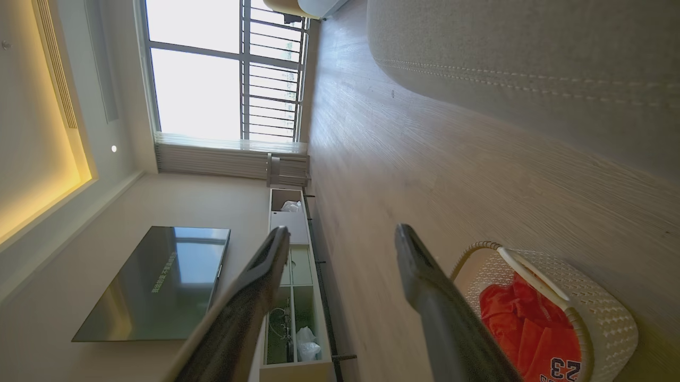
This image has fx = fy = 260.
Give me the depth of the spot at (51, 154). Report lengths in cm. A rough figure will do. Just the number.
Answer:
222
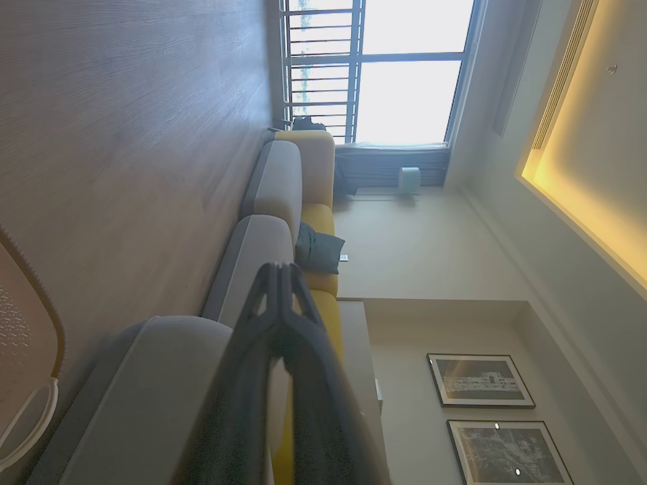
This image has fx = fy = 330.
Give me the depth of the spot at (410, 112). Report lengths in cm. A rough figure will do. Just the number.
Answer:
352
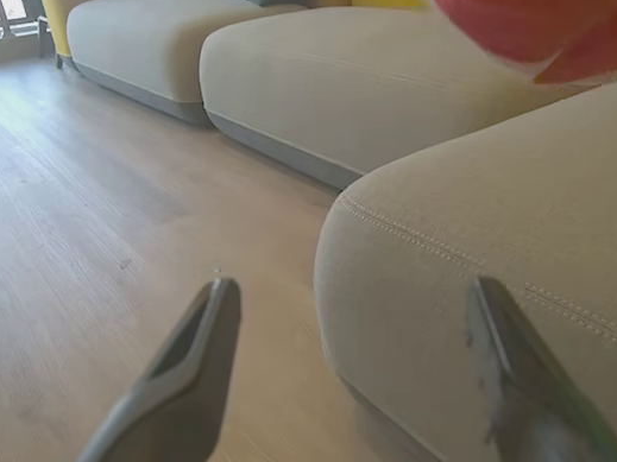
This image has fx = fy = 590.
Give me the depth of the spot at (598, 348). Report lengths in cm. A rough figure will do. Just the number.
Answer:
39
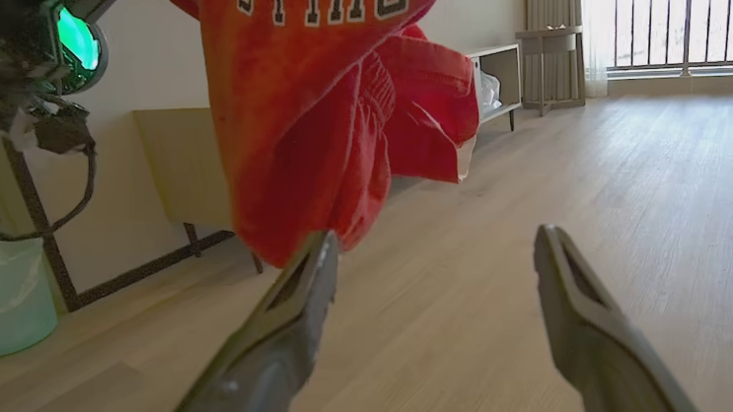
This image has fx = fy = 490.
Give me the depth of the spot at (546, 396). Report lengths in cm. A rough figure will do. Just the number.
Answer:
83
